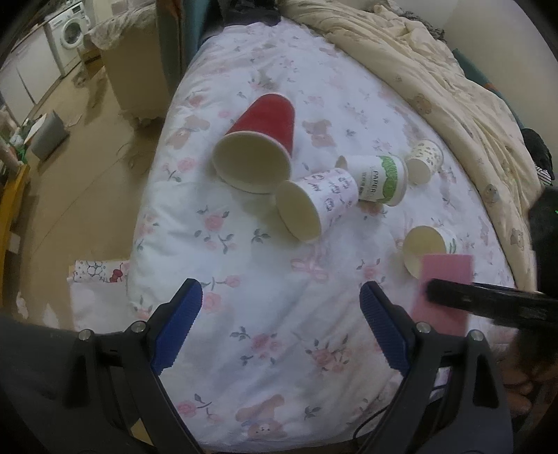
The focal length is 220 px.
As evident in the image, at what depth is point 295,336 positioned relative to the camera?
7.76 inches

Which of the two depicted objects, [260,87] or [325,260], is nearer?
[325,260]

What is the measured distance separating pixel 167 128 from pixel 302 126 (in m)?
0.207

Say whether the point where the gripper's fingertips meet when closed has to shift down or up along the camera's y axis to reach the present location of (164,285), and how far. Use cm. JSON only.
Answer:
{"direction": "down", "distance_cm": 2.3}

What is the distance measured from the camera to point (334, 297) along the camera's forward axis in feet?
0.739

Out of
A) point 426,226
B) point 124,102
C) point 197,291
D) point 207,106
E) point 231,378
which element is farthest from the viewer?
point 124,102

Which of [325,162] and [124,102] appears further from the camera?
[124,102]

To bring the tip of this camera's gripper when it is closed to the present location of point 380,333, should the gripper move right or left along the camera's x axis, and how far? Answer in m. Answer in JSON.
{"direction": "right", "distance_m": 0.046}

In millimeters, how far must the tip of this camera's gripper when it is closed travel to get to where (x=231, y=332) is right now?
92

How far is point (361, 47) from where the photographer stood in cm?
42.8

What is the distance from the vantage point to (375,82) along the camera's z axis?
17.22 inches

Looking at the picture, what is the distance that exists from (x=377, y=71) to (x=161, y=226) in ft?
2.046

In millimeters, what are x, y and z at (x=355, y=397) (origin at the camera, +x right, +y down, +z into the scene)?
(84, 194, 172)

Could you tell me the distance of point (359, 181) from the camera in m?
0.237

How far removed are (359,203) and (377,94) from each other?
0.346 m

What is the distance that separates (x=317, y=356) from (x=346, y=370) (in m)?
0.042

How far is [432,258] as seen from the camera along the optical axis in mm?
148

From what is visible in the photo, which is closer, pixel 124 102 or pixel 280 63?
pixel 280 63

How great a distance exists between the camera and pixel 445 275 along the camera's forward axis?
13.1cm

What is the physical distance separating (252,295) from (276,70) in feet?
1.340

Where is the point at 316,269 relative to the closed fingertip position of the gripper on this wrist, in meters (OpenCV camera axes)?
(0.040, 0.015, 0.103)

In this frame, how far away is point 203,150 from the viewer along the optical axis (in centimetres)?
23.7

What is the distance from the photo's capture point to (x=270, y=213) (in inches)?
9.59

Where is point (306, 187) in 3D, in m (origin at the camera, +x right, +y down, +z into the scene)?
(0.023, -0.033, 0.192)

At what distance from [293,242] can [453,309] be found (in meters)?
0.177

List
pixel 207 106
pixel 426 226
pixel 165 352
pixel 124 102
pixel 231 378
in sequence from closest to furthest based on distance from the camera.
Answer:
pixel 165 352 → pixel 231 378 → pixel 426 226 → pixel 207 106 → pixel 124 102

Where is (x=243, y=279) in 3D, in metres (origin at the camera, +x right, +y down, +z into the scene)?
(-0.036, 0.054, 0.205)
